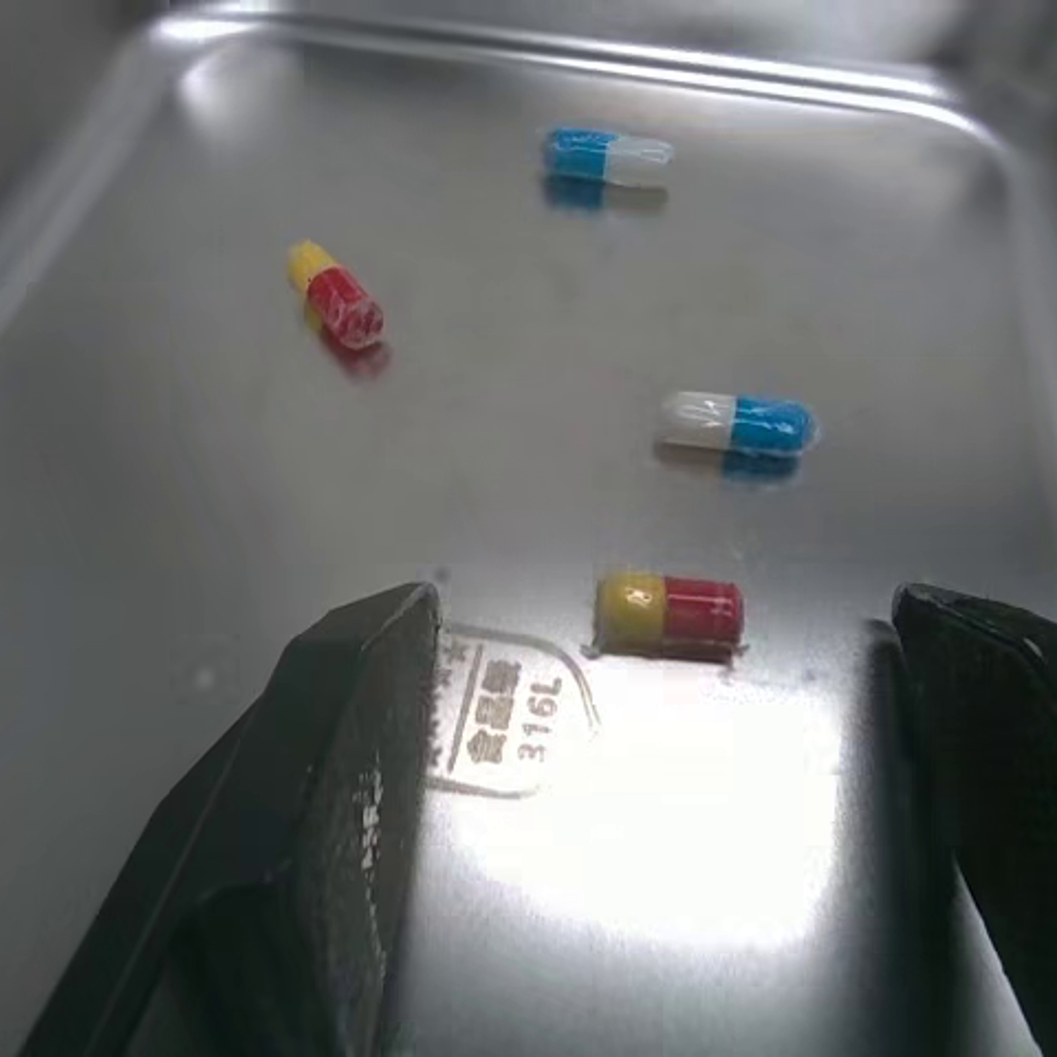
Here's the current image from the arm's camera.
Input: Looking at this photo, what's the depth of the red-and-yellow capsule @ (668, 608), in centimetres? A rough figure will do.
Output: Roughly 10 cm from the viewpoint.
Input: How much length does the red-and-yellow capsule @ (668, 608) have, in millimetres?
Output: 17 mm, roughly.
